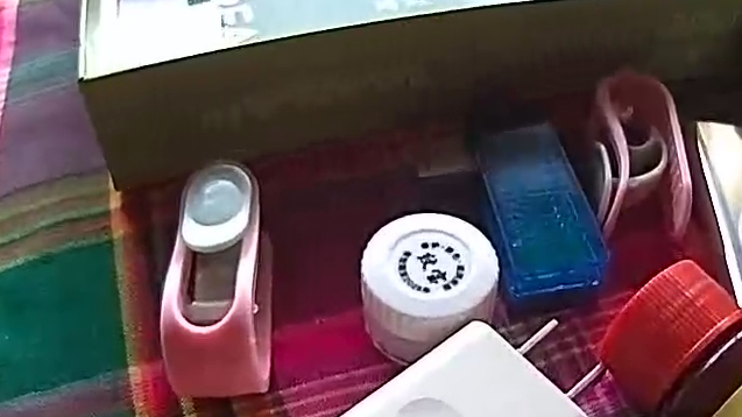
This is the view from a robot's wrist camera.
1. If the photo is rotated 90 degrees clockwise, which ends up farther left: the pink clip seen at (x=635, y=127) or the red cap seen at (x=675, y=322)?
the red cap
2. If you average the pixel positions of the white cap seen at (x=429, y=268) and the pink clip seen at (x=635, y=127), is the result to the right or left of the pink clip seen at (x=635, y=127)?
left
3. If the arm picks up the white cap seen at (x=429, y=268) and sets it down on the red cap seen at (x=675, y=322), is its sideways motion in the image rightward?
yes
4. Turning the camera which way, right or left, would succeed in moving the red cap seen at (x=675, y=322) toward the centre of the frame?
right
